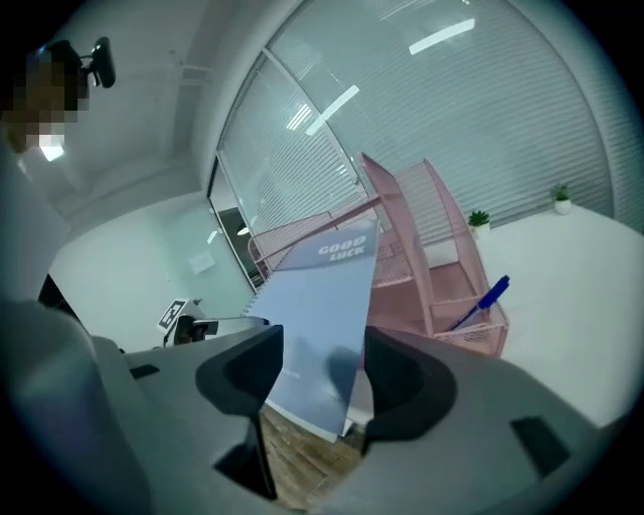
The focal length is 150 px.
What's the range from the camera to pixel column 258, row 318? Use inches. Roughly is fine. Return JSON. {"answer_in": 7}
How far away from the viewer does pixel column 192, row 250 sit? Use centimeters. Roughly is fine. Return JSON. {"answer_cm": 167}
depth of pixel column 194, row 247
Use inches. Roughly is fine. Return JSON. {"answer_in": 67}
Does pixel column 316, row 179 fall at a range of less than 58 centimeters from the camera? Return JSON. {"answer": false}
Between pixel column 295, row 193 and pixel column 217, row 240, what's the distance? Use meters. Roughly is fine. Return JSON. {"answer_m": 1.69}
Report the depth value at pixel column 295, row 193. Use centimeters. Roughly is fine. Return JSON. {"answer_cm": 89}
